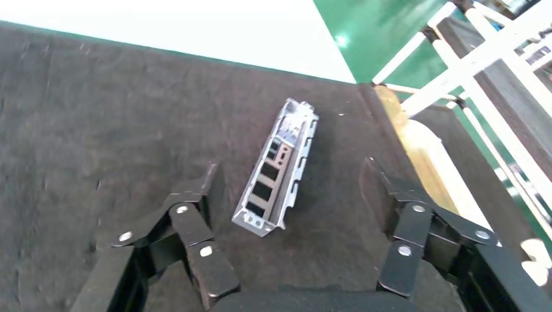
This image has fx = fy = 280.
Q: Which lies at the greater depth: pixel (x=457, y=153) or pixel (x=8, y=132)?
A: Farther: pixel (x=457, y=153)
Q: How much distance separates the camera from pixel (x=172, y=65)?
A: The depth is 23.7 centimetres.
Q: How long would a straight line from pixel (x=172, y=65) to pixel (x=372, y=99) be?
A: Just about 23.8 centimetres.
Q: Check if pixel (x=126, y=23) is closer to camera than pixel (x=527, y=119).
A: yes
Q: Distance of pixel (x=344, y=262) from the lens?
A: 21.9 centimetres.
